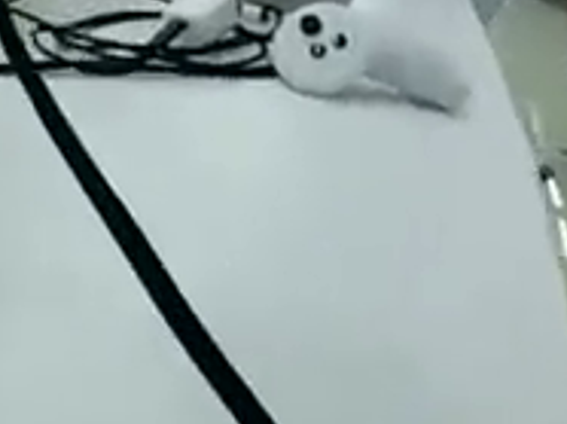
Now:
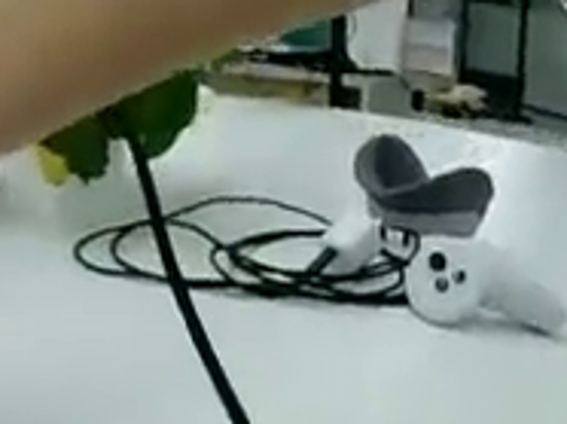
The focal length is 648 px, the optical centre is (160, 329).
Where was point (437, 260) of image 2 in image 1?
[310, 24]
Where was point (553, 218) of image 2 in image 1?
[423, 11]
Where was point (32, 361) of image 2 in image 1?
out of view
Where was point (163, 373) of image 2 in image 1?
out of view
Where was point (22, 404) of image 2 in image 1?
out of view
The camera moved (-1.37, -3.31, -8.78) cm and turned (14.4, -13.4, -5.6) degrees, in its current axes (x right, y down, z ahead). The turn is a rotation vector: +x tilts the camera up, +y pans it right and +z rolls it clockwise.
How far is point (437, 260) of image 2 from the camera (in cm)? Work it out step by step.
Match in image 1: (310, 24)
Lens distortion: too large to triangulate
Depth by eye ~ 47.9 cm
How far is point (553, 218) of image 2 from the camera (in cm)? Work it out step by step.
Match in image 1: (423, 11)
Lens distortion: too large to triangulate
Depth by eye ~ 77.3 cm
